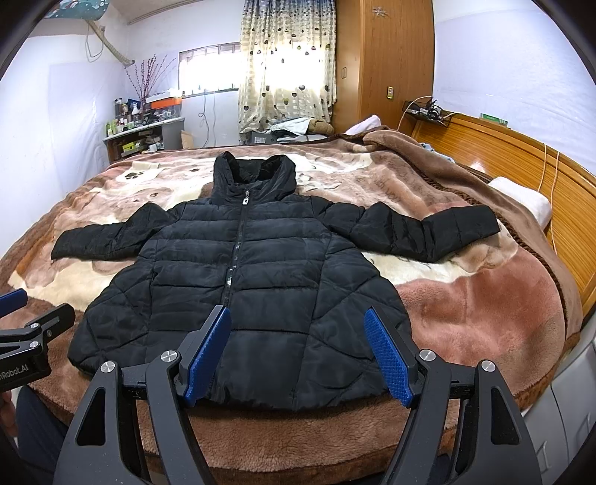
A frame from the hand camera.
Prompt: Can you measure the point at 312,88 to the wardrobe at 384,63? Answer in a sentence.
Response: I'd say 0.88 meters.

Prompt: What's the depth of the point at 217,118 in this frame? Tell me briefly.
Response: Close to 1.85 meters.

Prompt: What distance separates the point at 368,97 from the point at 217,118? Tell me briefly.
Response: 1.43 meters

